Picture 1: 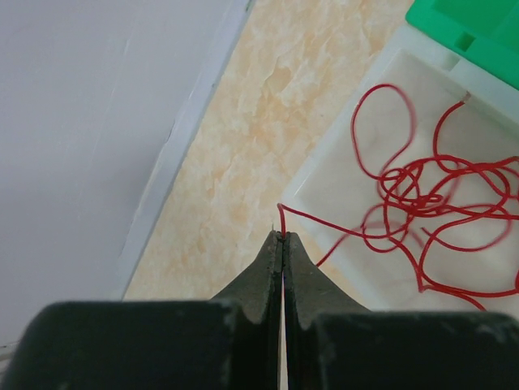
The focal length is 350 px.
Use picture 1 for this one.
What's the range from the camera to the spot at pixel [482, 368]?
2.8cm
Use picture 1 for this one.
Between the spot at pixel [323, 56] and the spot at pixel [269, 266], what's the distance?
24.5cm
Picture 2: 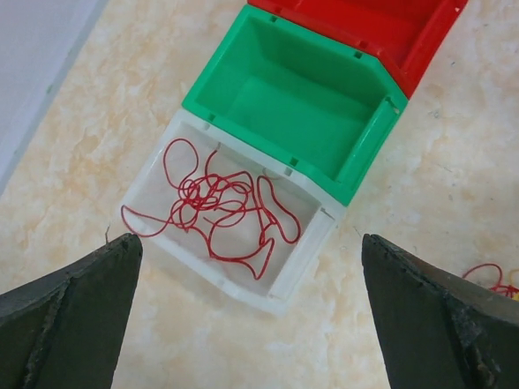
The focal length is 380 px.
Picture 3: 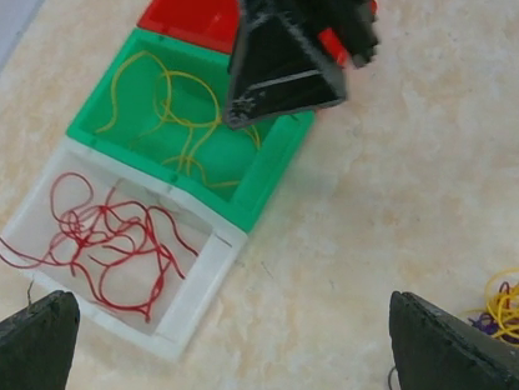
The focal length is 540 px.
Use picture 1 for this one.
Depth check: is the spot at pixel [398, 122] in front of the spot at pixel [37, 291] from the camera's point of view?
yes
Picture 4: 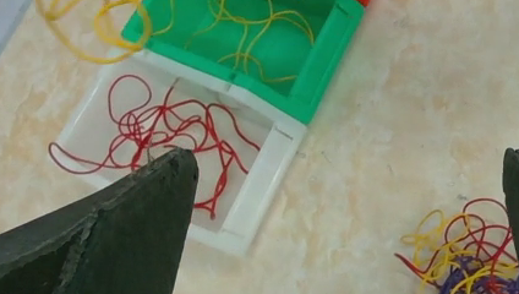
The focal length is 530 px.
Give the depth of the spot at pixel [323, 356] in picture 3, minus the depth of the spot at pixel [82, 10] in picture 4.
-21.0cm
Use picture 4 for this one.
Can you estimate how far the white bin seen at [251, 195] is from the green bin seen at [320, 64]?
12.5cm
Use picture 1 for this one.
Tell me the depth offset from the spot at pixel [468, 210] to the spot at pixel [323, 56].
8.5cm
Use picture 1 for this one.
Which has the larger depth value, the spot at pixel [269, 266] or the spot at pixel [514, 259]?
the spot at pixel [514, 259]
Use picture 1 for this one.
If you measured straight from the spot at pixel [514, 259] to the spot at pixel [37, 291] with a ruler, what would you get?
53.9cm
